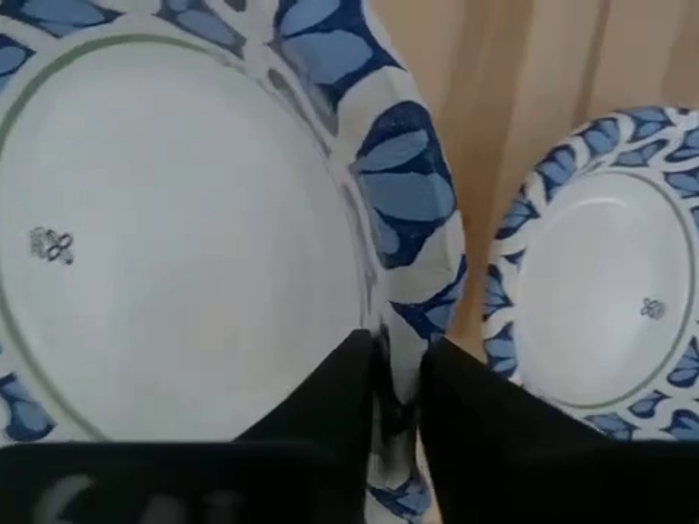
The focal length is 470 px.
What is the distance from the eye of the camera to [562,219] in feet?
0.80

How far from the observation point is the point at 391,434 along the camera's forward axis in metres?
0.09

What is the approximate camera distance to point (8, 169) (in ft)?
0.52

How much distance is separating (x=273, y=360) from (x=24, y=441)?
0.295 feet

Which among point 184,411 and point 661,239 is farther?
point 661,239

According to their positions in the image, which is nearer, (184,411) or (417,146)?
(417,146)

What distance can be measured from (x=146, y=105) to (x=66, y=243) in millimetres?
58

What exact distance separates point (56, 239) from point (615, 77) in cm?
27.7

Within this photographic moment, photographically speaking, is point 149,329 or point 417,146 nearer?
point 417,146

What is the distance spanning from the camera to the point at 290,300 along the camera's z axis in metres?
0.17

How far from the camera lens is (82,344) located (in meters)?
0.17

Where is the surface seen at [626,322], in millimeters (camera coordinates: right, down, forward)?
(156, 34, 265)

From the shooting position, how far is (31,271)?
0.17 metres

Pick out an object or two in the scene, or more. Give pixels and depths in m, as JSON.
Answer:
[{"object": "blue-and-white patterned shallow bowl", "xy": [166, 233], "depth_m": 0.177}]

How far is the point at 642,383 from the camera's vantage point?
261 millimetres

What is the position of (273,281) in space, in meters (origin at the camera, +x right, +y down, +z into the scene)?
(-0.028, 0.007, 0.175)

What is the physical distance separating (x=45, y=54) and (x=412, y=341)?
0.15 meters

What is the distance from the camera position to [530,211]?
0.647 feet
